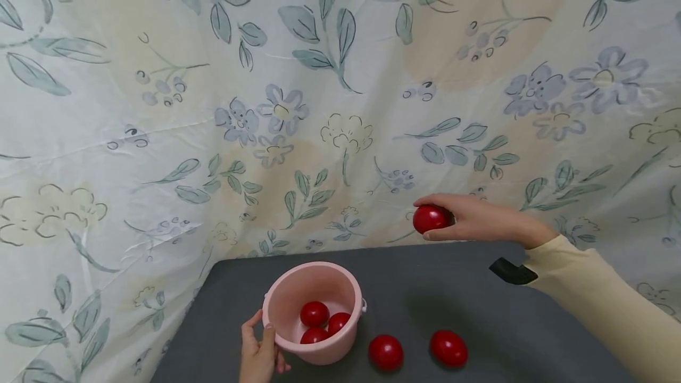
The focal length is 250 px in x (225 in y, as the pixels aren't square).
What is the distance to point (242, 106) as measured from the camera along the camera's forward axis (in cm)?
49.6

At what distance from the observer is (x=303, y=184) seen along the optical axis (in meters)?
0.615

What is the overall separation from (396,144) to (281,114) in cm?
25.7

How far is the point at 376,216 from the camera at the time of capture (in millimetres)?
696

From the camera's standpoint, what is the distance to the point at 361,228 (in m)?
0.724

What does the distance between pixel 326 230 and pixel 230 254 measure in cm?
32.5

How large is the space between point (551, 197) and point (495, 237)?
401 mm

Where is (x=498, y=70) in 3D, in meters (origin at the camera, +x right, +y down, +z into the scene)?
(0.291, -0.245, 0.455)

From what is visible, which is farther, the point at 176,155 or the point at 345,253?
the point at 345,253

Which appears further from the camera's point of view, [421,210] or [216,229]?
[216,229]

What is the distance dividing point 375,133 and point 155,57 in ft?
1.364

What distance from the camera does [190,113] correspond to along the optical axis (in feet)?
1.519

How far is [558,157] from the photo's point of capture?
1.832 ft

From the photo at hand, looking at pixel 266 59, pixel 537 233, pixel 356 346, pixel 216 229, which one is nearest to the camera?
pixel 537 233

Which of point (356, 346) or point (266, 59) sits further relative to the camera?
point (356, 346)

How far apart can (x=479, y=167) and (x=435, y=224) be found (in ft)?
0.925

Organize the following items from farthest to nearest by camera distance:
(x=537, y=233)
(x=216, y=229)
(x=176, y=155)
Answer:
1. (x=216, y=229)
2. (x=176, y=155)
3. (x=537, y=233)

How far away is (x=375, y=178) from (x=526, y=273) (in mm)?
361

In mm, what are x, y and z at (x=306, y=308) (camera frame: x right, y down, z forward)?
(-75, 305, 588)

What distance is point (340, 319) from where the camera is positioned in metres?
0.550

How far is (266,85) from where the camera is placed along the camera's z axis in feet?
1.491

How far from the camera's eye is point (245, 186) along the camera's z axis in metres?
0.596

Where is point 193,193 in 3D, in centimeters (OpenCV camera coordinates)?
(-31.4, 0.4, 54.1)
